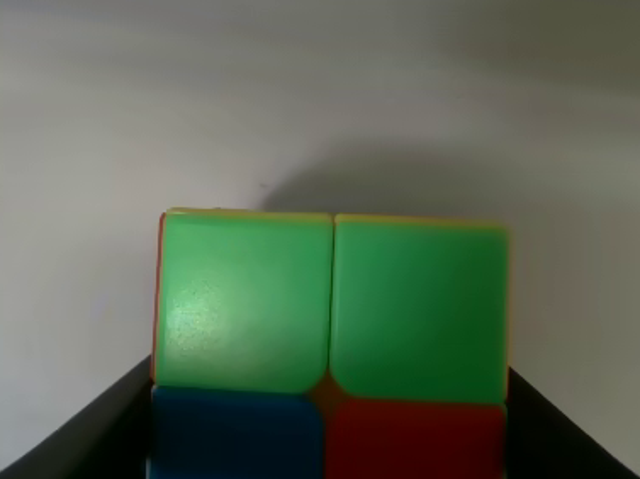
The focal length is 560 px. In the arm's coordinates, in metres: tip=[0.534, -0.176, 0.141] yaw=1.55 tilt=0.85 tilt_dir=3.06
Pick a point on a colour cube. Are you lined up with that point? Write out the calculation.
Colour cube: at (331, 355)
Going straight down, the gripper lands at: (328, 367)
Gap right in the picture ≈ 0.000 m
Gap up in the picture ≈ 0.001 m
Picture right, in the arm's axes = (cos(yaw), sin(yaw)) = (cos(1.55), sin(1.55)) = (0.021, 1.000)
Picture up, in the arm's axes = (-sin(yaw), cos(yaw)) = (-1.000, 0.021)
Move = gap right · picture right + gap up · picture up = 0.000 · (0.021, 1.000) + 0.001 · (-1.000, 0.021) = (-0.001, 0.000) m
New position = tip + move = (0.534, -0.176) + (-0.001, 0.000) = (0.533, -0.176) m
Length of the move = √((-0.001)² + 0.000²) = 0.001 m
Lined up (within 0.02 m)? 0.001 < 0.02, so yes
